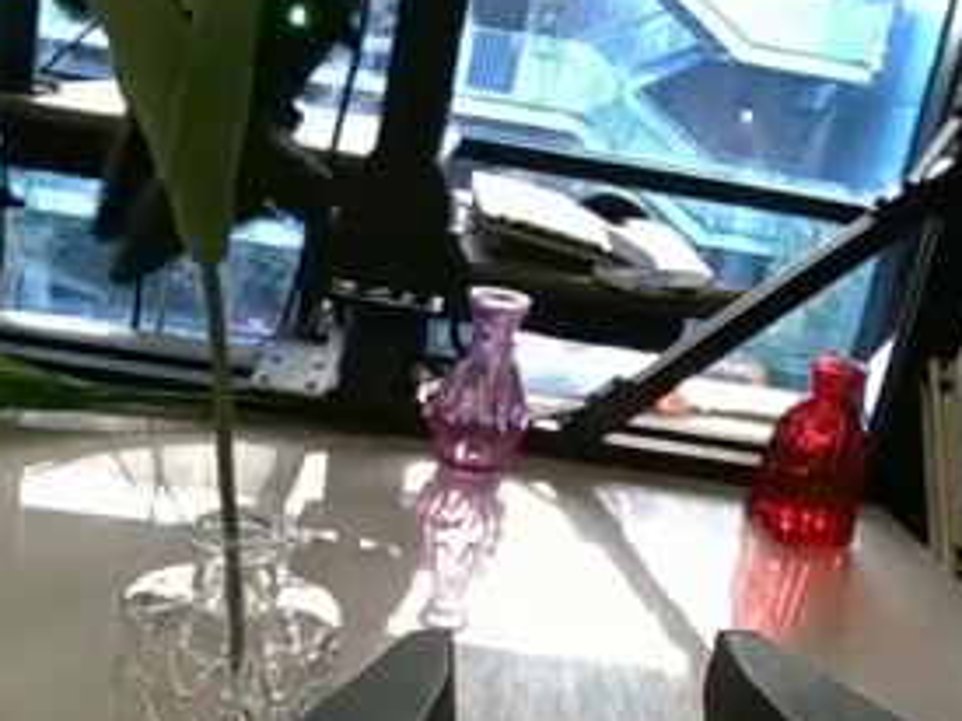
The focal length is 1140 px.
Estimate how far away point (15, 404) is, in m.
0.696
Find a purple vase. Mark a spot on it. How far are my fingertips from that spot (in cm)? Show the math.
Where the fingertips would meet: at (586, 681), depth ≈ 11.0 cm
Purple vase: at (477, 407), depth ≈ 72.5 cm
Forward = object depth − fingertip depth = 72.5 − 11.0 = 61.5 cm
Right of the fingertips ≈ -1.3 cm
Down from the fingertips ≈ -6.7 cm
Total distance = √(forward² + right² + down²) = √(61.5² + (-1.3)² + (-6.7)²) = 61.9 cm
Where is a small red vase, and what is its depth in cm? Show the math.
Location: (802, 505)
Opposite edges: (770, 441), (862, 461)
Size in the image = √((862 − 770)² + (461 − 441)²) = 94 px
Real size ≈ 5.8 cm
Distance = focal length × real size ÷ size in the image = 1140 × 5.8 ÷ 94 = 70.3 cm
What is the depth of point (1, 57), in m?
1.119
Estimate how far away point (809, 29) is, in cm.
271.9
